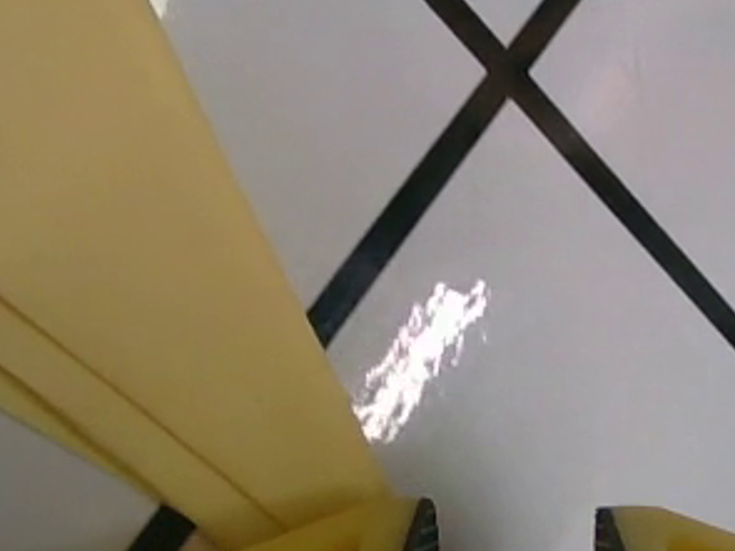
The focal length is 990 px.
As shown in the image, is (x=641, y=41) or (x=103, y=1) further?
(x=641, y=41)

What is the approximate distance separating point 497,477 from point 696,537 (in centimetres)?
2.9

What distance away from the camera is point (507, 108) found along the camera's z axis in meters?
0.11

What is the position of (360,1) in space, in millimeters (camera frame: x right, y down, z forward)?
(-1, -28, 100)

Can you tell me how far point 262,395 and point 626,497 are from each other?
0.156ft

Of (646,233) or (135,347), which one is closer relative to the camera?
(135,347)

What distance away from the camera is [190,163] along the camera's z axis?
92mm

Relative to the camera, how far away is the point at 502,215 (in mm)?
108

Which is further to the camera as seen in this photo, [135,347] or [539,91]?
[539,91]

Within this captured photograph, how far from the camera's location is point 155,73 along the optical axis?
9.0cm

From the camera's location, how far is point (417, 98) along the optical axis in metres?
0.10

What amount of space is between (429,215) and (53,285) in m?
0.04

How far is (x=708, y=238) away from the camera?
123 millimetres

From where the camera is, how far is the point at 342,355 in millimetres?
99

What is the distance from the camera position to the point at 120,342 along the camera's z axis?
89 millimetres

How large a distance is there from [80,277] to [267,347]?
0.02m

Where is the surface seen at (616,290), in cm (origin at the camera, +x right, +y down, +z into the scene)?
(3.0, 0.2, 11.5)

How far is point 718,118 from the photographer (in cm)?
12.4

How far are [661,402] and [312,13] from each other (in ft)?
0.20

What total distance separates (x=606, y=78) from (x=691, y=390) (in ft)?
0.13

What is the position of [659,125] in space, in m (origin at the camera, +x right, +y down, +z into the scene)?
(0.036, -0.019, 0.119)
